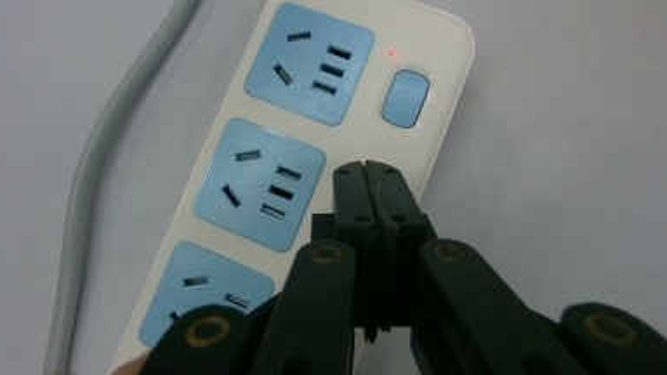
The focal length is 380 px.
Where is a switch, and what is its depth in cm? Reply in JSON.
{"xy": [409, 89], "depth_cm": 12.5}
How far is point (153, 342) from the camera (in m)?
0.124
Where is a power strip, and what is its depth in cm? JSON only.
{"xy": [343, 96], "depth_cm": 12.6}
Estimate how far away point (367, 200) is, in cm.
8.5
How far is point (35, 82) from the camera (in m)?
0.165
